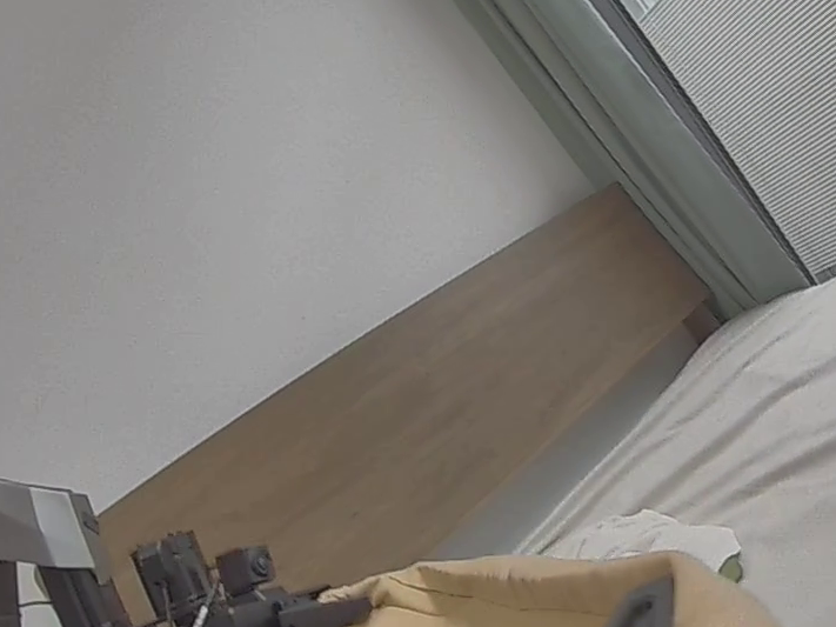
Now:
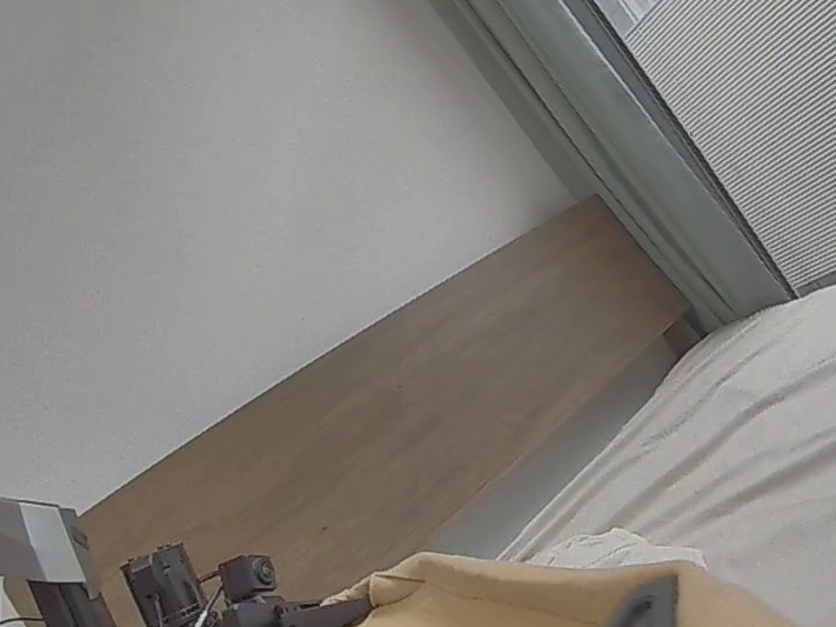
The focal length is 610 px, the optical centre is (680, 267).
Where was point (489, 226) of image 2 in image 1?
[511, 215]
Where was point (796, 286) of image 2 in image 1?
[816, 272]
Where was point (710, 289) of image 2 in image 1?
[731, 276]
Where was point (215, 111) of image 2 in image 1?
[238, 103]
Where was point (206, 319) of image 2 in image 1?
[233, 309]
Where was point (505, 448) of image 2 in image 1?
[530, 434]
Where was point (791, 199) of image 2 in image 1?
[811, 186]
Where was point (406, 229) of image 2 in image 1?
[429, 219]
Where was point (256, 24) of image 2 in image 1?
[277, 16]
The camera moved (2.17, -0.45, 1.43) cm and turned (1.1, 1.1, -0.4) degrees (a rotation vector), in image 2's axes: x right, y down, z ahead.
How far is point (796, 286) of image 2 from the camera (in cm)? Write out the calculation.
Match in image 1: (816, 272)
Lens distortion: small
Without the rotation = (816, 272) rotated by (-1.1, -1.1, 0.4) degrees = (804, 285)
Disparity in x = 804 − 796 = 8 px, too small to triangulate
Depth by eye ≈ 149.1 cm
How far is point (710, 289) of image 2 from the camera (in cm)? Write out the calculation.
Match in image 1: (731, 276)
Lens distortion: small
Without the rotation = (731, 276) rotated by (-1.1, -1.1, 0.4) degrees = (719, 288)
Disparity in x = 719 − 710 = 9 px, too small to triangulate
Depth by eye ≈ 151.0 cm
